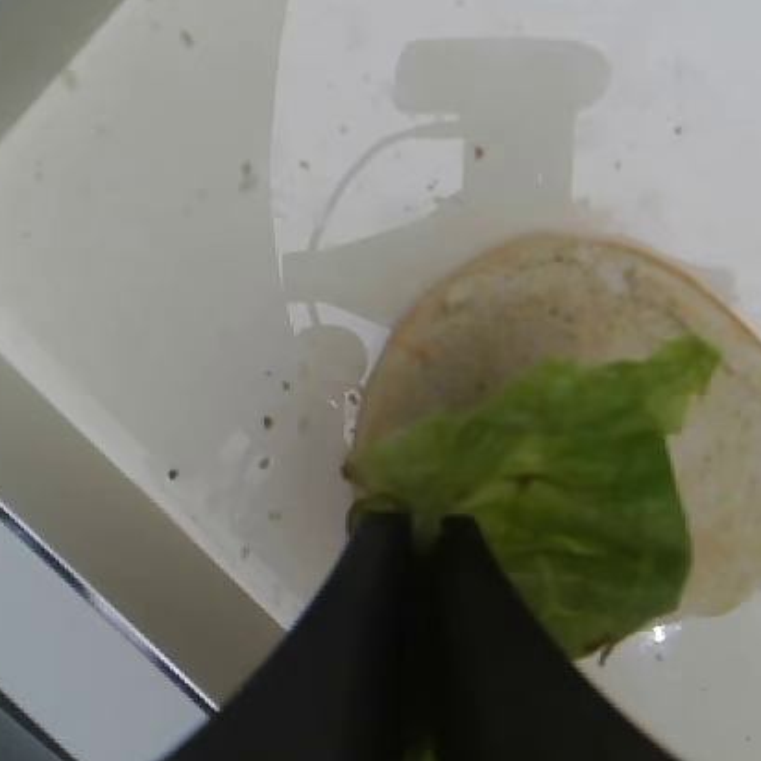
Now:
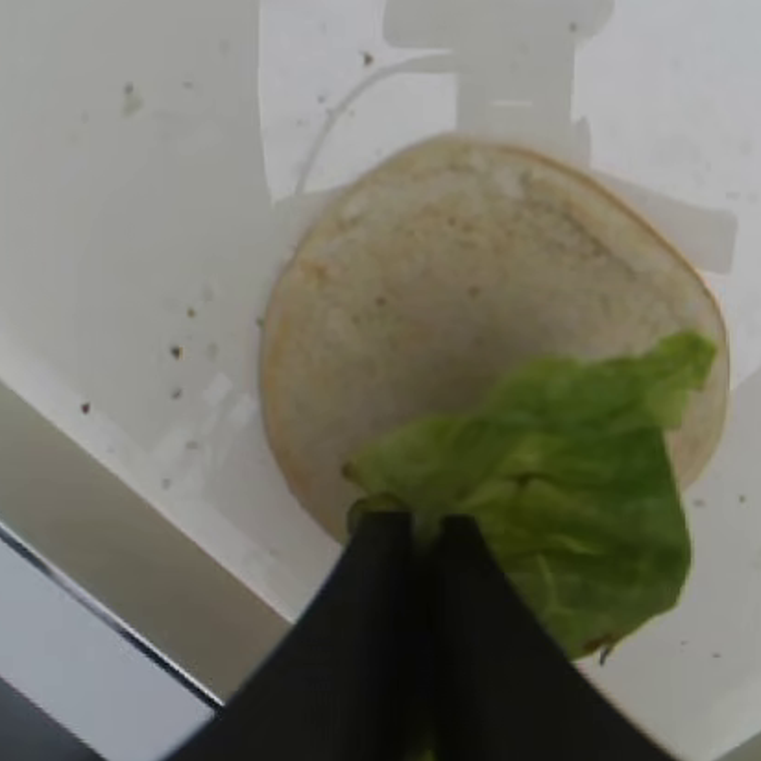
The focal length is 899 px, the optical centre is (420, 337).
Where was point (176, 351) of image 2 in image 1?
[263, 419]
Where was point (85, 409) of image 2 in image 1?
[168, 471]
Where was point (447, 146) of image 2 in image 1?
[548, 239]
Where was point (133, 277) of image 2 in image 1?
[228, 346]
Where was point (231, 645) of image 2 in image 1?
hidden
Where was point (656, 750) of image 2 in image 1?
on the gripper
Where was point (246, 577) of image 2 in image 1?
hidden
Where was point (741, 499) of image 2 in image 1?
out of view
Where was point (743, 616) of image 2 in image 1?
out of view
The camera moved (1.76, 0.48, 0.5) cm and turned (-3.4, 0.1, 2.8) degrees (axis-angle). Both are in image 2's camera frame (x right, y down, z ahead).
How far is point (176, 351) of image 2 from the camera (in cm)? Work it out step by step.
Match in image 1: (263, 419)
Lens distortion: small
With the camera's turn undone = (263, 419) rotated by (3.4, -0.1, -2.8) degrees = (265, 373)
Disparity in x = 265 - 176 = 89 px
Pixels from centre = 265 - 420 = -155 px
Depth = (focal length * move right - pixels from centre * move ahead) / disparity = (899 * 1.76 - (-155) * 0.5) / 89 = (1582.24 - (-77.5)) / 89 = 1659.74 / 89 = 18.6 cm
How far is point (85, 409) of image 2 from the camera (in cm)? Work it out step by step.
Match in image 1: (168, 471)
Lens distortion: small
With the camera's turn undone = (168, 471) rotated by (3.4, -0.1, -2.8) degrees = (174, 429)
Disparity in x = 174 - 85 = 89 px
Pixels from centre = 174 - 420 = -246 px
Depth = (focal length * move right - pixels from centre * move ahead) / disparity = (899 * 1.76 - (-246) * 0.5) / 89 = (1582.24 - (-123)) / 89 = 1705.24 / 89 = 19.2 cm
